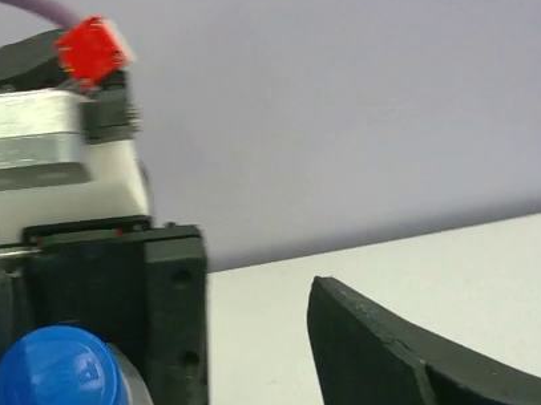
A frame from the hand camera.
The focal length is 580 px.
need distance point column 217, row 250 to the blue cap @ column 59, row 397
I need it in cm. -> 74.6 cm
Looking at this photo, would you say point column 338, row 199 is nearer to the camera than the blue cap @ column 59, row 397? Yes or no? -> No
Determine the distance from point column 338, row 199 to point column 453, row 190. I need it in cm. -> 17.8 cm
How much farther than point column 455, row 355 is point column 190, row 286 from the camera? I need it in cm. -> 10.6 cm
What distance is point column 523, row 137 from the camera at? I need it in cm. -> 86.6 cm
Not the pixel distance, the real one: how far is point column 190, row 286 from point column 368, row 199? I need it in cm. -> 68.5 cm
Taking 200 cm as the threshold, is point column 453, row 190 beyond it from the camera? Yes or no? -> No
